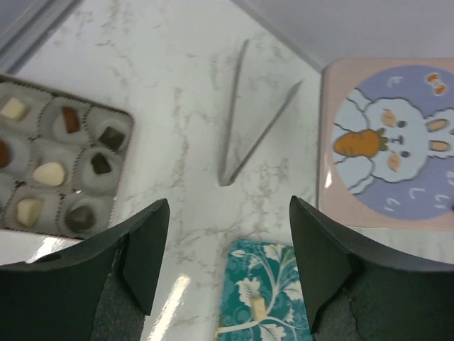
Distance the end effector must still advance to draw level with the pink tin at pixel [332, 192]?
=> Roughly 0.089 m
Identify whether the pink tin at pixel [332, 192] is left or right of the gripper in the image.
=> Right
